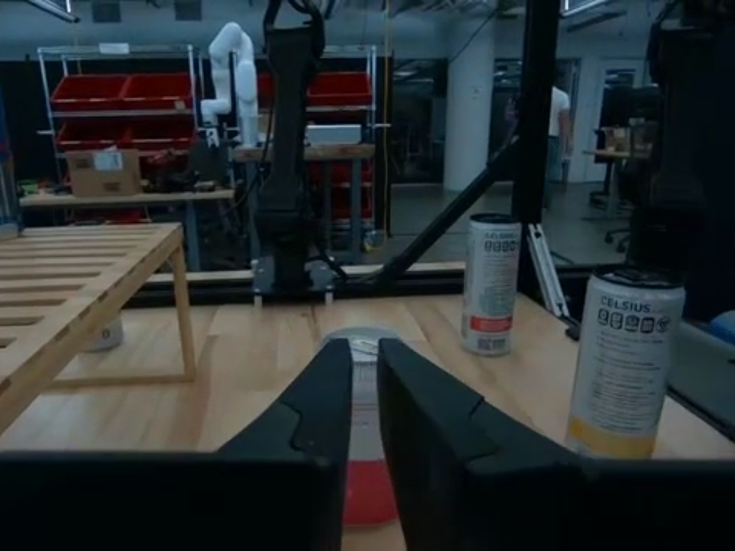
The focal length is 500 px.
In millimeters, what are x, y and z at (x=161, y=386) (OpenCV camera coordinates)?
(-218, 117, 506)

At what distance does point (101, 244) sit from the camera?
391mm

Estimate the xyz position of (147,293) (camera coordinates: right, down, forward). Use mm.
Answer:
(-351, 28, 763)

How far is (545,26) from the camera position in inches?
27.65

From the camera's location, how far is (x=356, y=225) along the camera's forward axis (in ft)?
11.765

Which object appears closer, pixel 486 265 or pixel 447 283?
pixel 486 265

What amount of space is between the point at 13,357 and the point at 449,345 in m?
0.493

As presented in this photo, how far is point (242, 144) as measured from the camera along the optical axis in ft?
9.306

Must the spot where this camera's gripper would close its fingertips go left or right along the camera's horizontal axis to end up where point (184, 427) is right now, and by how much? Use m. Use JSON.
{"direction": "left", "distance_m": 0.167}

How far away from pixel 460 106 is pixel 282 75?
15.629ft

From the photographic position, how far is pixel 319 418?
0.068m

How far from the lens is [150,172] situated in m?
3.087

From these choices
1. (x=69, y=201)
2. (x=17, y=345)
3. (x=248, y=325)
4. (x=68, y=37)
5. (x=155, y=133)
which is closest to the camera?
(x=17, y=345)

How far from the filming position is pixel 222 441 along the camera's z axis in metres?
0.417

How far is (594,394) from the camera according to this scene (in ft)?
1.182

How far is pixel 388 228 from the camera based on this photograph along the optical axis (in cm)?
483.8

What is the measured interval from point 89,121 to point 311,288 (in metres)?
3.693

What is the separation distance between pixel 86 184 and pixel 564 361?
297.4cm

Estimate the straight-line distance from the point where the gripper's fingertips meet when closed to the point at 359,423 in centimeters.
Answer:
20.0

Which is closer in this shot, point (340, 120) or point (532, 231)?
point (532, 231)

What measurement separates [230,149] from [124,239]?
2.700 meters

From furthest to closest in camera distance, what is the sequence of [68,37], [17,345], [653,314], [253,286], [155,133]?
[68,37]
[155,133]
[253,286]
[653,314]
[17,345]

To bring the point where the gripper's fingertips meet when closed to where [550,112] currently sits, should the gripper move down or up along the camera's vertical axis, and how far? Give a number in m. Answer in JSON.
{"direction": "up", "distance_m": 0.255}

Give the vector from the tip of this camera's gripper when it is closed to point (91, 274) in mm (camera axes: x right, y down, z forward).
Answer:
(-182, -21, 201)

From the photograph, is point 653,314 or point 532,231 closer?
point 653,314

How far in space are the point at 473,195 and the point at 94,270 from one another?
571 millimetres

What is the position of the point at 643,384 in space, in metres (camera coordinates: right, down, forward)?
(0.184, 0.073, 0.344)
